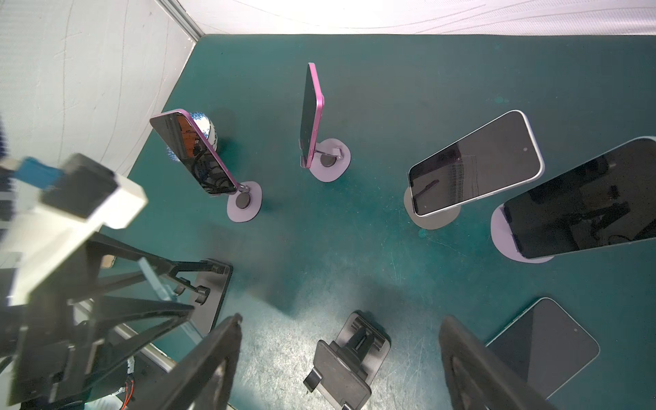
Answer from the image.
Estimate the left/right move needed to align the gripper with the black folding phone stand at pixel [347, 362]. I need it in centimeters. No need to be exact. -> 1 centimeter to the right.
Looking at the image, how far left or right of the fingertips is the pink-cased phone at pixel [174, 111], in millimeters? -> 234 millimeters to the left.
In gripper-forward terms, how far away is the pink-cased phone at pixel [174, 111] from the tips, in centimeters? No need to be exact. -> 28 centimeters.
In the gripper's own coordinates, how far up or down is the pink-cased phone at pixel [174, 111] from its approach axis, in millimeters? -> Move the gripper 46 millimeters up.
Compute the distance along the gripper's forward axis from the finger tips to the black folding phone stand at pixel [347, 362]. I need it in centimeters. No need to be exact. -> 8 centimeters.
